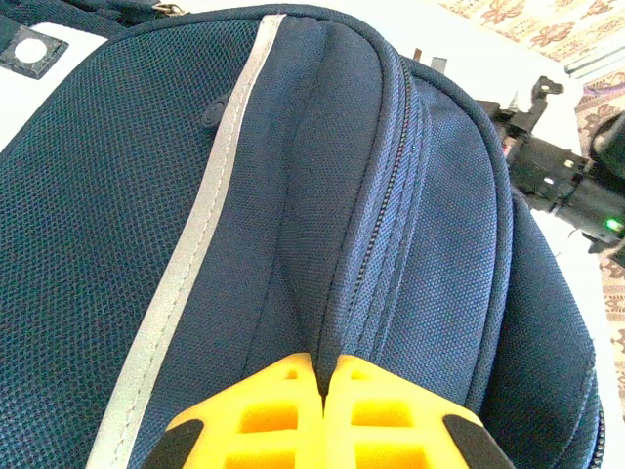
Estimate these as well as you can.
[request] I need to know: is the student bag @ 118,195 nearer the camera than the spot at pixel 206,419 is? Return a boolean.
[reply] False
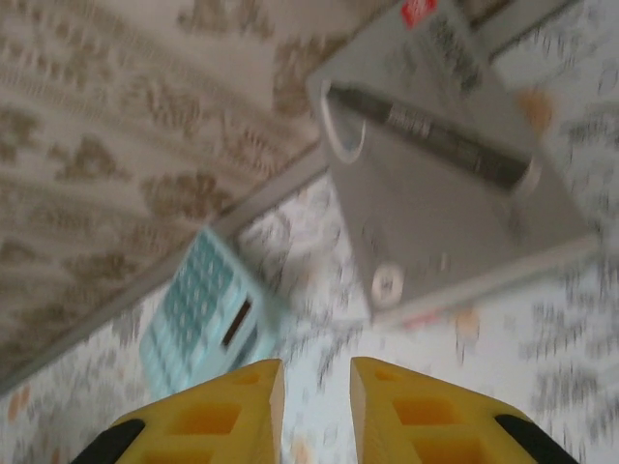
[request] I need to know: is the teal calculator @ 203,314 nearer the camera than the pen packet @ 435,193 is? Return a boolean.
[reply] False
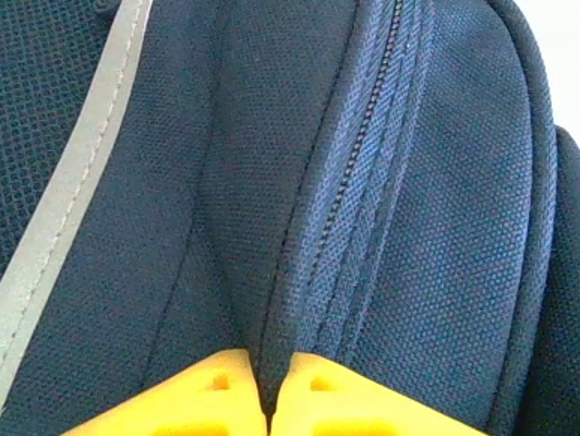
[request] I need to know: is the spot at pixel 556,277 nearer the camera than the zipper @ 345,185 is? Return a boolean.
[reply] False
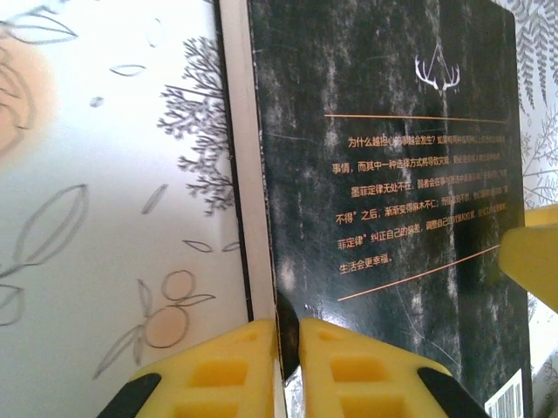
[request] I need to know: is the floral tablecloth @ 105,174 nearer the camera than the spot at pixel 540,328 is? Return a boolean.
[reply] True
